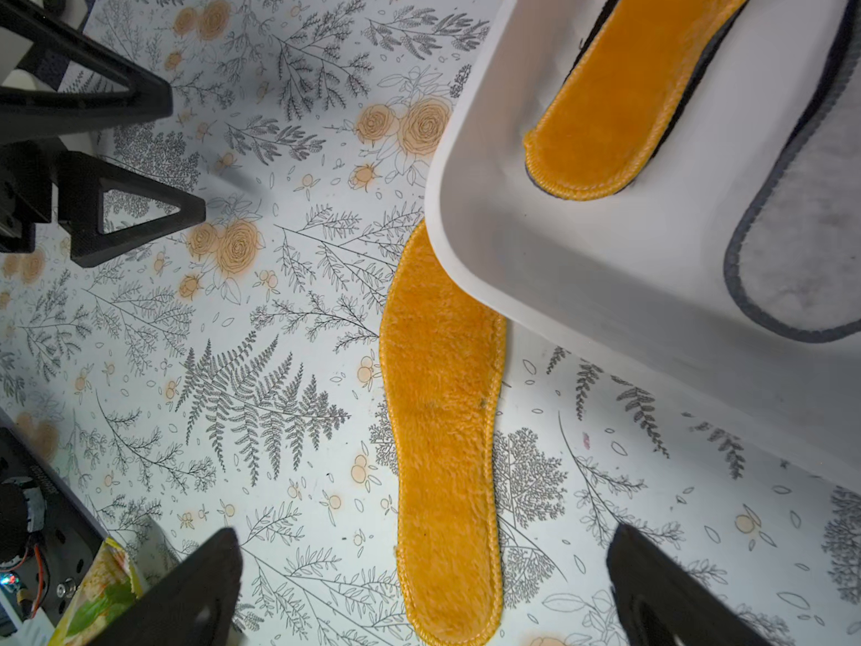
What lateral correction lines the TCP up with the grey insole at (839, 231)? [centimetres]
18.3 centimeters to the right
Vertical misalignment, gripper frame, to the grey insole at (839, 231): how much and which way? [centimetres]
5.3 centimeters up
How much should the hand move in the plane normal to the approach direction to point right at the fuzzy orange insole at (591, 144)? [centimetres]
8.3 centimeters to the right, 8.5 centimeters up
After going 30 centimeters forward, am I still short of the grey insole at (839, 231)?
No
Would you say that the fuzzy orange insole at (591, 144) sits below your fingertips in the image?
No
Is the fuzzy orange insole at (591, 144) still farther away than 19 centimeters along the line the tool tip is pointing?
No
